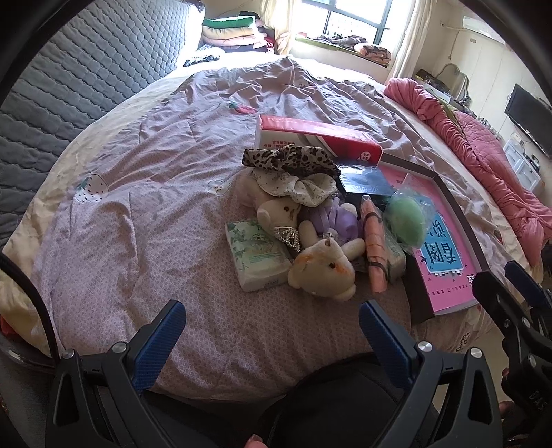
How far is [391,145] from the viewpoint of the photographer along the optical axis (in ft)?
1.353

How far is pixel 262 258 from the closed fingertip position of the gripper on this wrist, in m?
0.070

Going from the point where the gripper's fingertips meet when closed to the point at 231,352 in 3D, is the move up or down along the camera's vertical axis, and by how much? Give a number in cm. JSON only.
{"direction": "down", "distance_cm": 6.3}

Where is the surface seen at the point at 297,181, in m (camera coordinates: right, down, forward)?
(0.024, -0.059, 0.203)

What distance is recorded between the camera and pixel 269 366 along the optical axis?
16.9 cm

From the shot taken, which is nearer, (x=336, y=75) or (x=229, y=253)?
(x=229, y=253)

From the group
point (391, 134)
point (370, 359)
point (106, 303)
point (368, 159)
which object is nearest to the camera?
point (106, 303)

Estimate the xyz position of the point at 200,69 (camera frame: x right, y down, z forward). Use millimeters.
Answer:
(-337, -794, 697)

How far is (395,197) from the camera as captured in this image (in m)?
0.210

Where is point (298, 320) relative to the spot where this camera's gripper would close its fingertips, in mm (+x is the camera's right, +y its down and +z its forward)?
(24, 40, 59)

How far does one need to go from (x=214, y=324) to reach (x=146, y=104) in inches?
23.74

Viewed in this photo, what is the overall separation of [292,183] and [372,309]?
0.138m

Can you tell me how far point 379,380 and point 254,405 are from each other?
0.134 metres

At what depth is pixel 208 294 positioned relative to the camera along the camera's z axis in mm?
187

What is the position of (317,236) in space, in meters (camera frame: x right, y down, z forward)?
(0.042, -0.005, 0.198)

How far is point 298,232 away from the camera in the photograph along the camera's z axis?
20.4cm

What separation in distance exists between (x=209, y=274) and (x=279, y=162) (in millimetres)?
132

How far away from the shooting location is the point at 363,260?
0.196 m

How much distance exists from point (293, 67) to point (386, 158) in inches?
20.63

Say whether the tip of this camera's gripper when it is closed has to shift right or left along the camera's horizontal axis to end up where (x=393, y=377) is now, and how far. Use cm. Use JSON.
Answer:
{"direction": "right", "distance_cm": 4.9}

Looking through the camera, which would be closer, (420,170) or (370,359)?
(370,359)

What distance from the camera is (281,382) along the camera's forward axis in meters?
0.171

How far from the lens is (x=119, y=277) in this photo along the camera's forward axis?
0.585 ft

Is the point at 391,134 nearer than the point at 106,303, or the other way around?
the point at 106,303

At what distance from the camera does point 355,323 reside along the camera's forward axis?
199mm

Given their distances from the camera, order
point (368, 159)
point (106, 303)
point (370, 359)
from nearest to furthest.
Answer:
point (106, 303) < point (370, 359) < point (368, 159)
